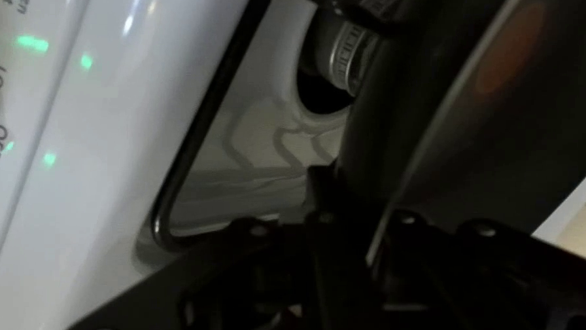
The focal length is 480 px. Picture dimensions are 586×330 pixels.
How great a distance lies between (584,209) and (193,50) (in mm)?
639

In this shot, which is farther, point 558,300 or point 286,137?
point 286,137

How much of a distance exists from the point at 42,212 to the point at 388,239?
110 millimetres

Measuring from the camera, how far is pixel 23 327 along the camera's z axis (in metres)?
0.168

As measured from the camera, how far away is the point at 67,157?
147mm

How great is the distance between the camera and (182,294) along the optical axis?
3.77 inches

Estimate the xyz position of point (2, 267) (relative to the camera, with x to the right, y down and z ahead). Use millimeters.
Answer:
(-102, 36, 160)

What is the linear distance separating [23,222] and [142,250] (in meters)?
0.045

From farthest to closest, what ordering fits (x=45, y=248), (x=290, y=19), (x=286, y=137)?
1. (x=286, y=137)
2. (x=290, y=19)
3. (x=45, y=248)

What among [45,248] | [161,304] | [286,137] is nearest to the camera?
[161,304]

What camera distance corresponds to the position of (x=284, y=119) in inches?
9.46

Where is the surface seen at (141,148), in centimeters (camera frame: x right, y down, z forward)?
(-5.0, -0.5, 15.3)

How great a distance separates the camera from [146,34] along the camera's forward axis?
13.7cm

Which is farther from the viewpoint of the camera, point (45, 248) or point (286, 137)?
point (286, 137)

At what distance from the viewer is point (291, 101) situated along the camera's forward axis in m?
0.237

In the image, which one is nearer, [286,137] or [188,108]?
[188,108]

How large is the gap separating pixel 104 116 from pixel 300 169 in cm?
14.9

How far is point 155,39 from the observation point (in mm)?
138

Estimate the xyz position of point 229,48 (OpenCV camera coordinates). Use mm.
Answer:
(-22, -39, 159)

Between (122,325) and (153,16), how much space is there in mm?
88

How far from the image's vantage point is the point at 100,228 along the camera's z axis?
6.21 inches

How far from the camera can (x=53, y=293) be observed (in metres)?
0.163
